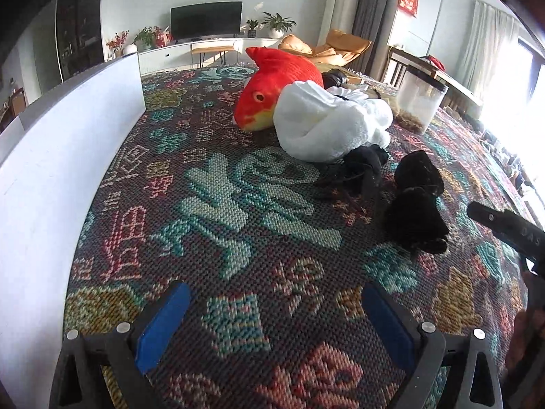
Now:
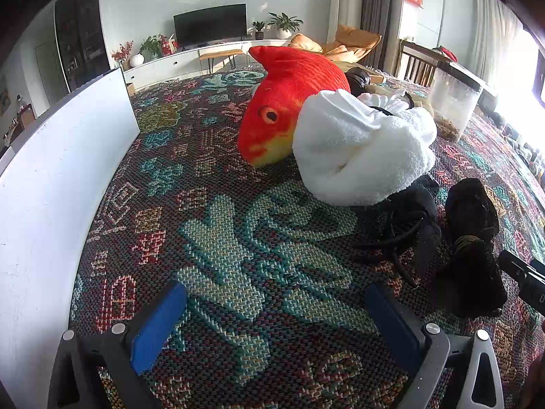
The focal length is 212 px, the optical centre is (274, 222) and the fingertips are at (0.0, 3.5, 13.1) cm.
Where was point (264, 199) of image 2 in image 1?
[249, 157]
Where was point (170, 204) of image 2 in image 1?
[176, 158]
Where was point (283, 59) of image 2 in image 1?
[271, 58]
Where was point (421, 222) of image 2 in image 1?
[365, 171]
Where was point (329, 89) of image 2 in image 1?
[302, 80]
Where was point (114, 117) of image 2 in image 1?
[129, 94]
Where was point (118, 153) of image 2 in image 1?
[128, 124]
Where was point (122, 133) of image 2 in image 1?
[133, 108]
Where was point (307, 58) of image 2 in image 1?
[290, 59]
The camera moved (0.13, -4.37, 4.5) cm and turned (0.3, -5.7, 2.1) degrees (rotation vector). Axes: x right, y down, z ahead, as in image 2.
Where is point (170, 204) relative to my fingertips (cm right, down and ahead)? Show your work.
Same point in image 1: (176, 158)
Lens distortion: too large to triangulate
Depth ≈ 14.7 cm
Right of the camera ≈ -8.0 cm
Down from the camera ≈ -1.4 cm
From the fingertips = (right, down, depth) - fingertips = (-8.0, -1.4, 14.7) - (0.0, 3.5, 13.1) = (-8.0, -4.9, 1.6) cm
Would closing now pinch that exact spot? no
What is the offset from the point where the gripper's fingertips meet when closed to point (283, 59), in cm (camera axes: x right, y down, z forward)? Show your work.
Same point in image 1: (271, 58)
Lens distortion: too large to triangulate
Depth ≈ 14.4 cm
Right of the camera ≈ 0.8 cm
Down from the camera ≈ -14.2 cm
From the fingertips = (right, down, depth) - fingertips = (0.8, -14.2, 14.4) - (0.0, 3.5, 13.1) = (0.8, -17.7, 1.3) cm
Would closing now pinch that exact spot? no
